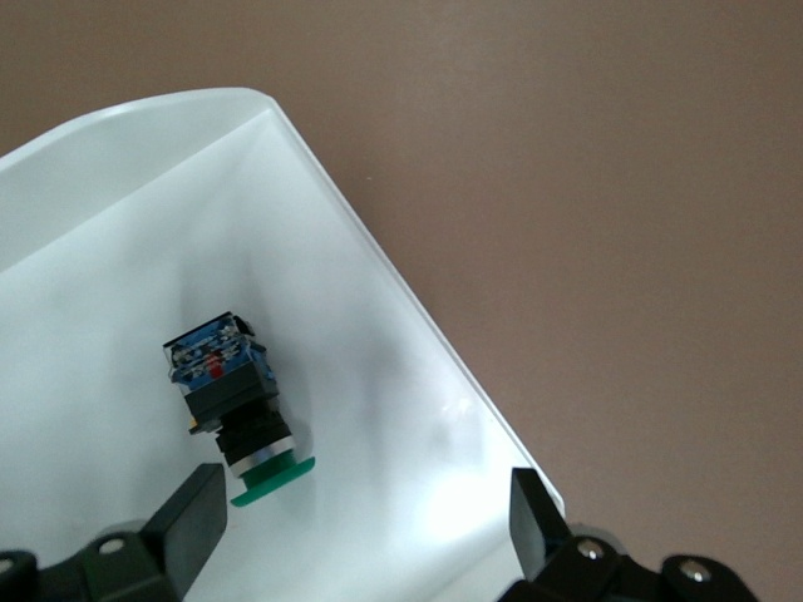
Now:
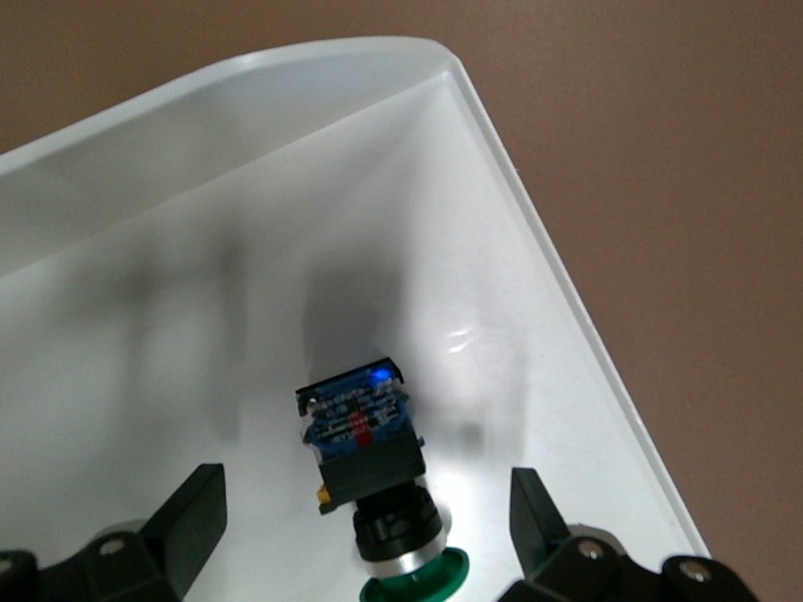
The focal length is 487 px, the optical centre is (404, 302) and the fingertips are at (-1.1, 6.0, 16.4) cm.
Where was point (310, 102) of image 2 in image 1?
[163, 142]
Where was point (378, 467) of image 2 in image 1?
[228, 391]
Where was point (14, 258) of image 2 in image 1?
out of view
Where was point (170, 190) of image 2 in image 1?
[69, 220]
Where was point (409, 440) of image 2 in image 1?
[249, 368]
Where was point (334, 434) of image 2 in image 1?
[193, 372]
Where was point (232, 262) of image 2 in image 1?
[120, 268]
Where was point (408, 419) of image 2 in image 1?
[249, 353]
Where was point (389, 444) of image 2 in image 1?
[234, 373]
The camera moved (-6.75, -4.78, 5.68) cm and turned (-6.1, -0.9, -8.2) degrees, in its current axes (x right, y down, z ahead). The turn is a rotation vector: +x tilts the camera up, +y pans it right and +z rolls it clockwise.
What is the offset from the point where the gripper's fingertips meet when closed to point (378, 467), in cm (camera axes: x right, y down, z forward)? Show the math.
Same point in image 1: (228, 391)
Lens distortion: small
Corrected for the turn = (228, 391) rotated by (6.1, 0.9, 8.2) degrees = (231, 313)
Parallax in y = 313 - 467 = -154 px
Pixels from centre = 313 - 302 = 11 px
Depth = (focal length * move down - pixels from centre * move ahead) / parallax = (487 * (-4.78) - 11 * 5.68) / (-154) = (-2327.86 - 62.48) / (-154) = -2390.34 / (-154) = 15.5 cm
Right of the camera = (x - centre x) * depth / focal length = (378 - 404) * 15.5 / 487 = -0.8 cm
Down from the camera = (y - centre y) * depth / focal length = (467 - 302) * 15.5 / 487 = 5.3 cm
Offset = (right, down, depth) - fingertips = (-0.8, 5.3, 15.5) - (-1.1, 6.0, 16.4) = (0.3, -0.7, -0.9) cm
Between the fingers? yes
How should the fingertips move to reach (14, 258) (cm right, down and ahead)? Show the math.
Same point in image 1: out of view, so can't triangulate
Estimated depth ~ 17.4 cm
Right of the camera ~ -14.1 cm
Down from the camera ~ -1.6 cm
Offset = (right, down, depth) - fingertips = (-14.1, -1.6, 17.4) - (-1.1, 6.0, 16.4) = (-13.0, -7.6, 1.0) cm
Between the fingers? no
